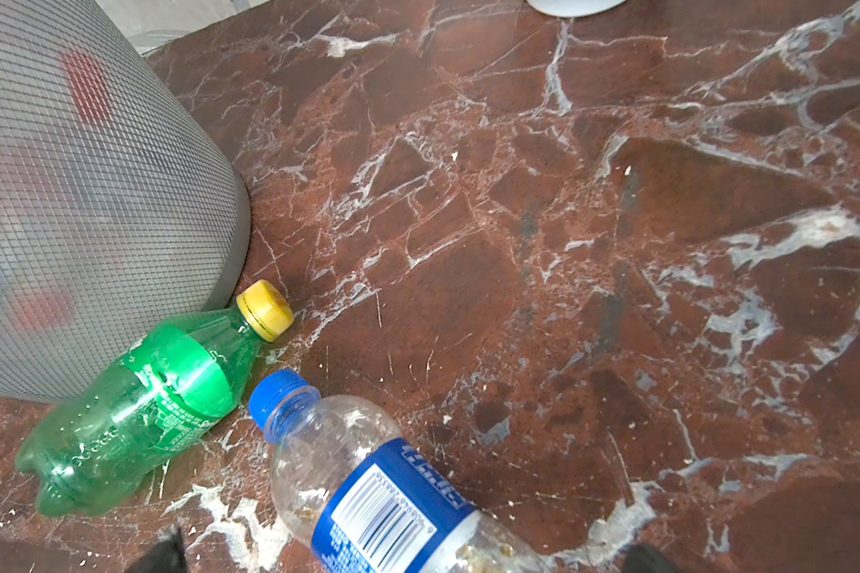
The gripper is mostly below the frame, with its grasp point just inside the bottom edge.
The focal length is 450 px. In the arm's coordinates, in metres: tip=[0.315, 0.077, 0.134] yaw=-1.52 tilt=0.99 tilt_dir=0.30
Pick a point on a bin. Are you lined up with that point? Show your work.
Bin: pixel (15, 179)
Going straight down, the gripper lands at: (465, 559)
Error right in the picture: about -0.171 m
Error up in the picture: about 0.141 m
Picture right, in the arm's axes = (cos(yaw), sin(yaw)) = (cos(-1.52), sin(-1.52)) = (0.051, -0.999)
Picture up, in the arm's axes = (-sin(yaw), cos(yaw)) = (0.999, 0.051)
Move = error right * picture right + error up * picture up = -0.171 * (0.051, -0.999) + 0.141 * (0.999, 0.051) = (0.132, 0.178) m
Goal = tip + move = (0.315, 0.077) + (0.132, 0.178) = (0.447, 0.255) m
Distance to move = sqrt(0.132^2 + 0.178^2) = 0.222 m
Lined up (within 0.02 m)? 0.222 >= 0.02, so no
